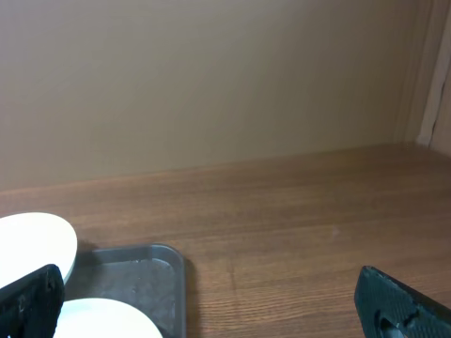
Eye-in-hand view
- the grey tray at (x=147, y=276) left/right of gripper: left
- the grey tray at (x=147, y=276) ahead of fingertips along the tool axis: 0.201 meters
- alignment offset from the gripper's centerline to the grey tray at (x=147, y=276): 0.075 meters left, then 0.194 meters down
